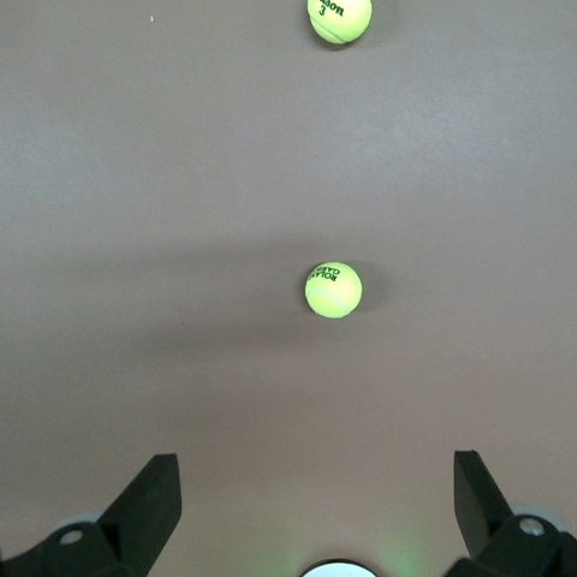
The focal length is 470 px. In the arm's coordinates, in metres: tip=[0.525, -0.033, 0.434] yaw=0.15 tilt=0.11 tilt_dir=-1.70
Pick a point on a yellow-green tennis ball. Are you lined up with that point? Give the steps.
Yellow-green tennis ball: at (333, 287)
Where the gripper would land: (345, 265)
Error right in the picture ≈ -0.013 m
Error up in the picture ≈ -0.022 m
Picture right, in the arm's axes = (cos(yaw), sin(yaw)) = (cos(0.15), sin(0.15)) = (0.989, 0.149)
Picture up, in the arm's axes = (-sin(yaw), cos(yaw)) = (-0.149, 0.989)
Move = error right · picture right + error up · picture up = -0.013 · (0.989, 0.149) + (-0.022) · (-0.149, 0.989) = (-0.010, -0.024) m
Target = tip + move = (0.525, -0.033) + (-0.010, -0.024) = (0.515, -0.057) m
Length of the move = √((-0.010)² + (-0.024)²) = 0.026 m
Lined up (within 0.02 m)? 0.026 ≥ 0.02, so no
